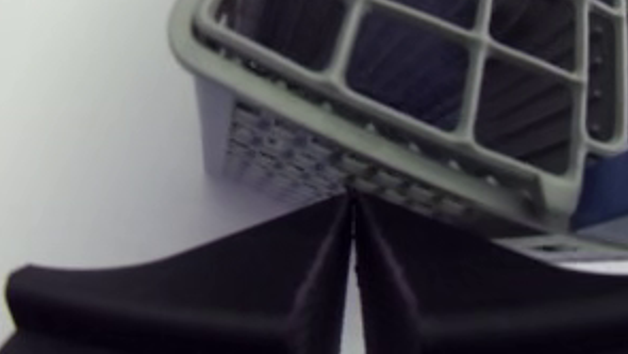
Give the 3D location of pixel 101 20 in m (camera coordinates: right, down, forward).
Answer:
(-0.090, -0.061, 0.179)

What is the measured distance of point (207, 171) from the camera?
17.8cm

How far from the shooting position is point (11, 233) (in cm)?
15.9

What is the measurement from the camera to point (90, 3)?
7.05 inches

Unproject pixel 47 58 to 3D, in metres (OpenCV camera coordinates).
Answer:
(-0.110, -0.043, 0.172)

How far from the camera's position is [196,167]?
17.9cm

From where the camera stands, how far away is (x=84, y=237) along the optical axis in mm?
166

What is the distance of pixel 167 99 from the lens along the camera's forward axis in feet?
0.592

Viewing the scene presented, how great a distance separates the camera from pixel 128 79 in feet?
0.585

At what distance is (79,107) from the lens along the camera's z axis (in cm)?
17.3

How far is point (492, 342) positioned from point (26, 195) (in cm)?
17.5

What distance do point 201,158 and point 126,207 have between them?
34 mm

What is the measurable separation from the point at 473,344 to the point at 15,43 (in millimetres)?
201

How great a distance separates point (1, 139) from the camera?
16.3 cm

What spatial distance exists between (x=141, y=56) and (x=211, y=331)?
0.163 m

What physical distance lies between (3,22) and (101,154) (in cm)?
7.6

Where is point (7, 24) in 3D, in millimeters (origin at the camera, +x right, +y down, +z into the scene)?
(-133, -57, 170)

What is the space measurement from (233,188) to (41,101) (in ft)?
0.278
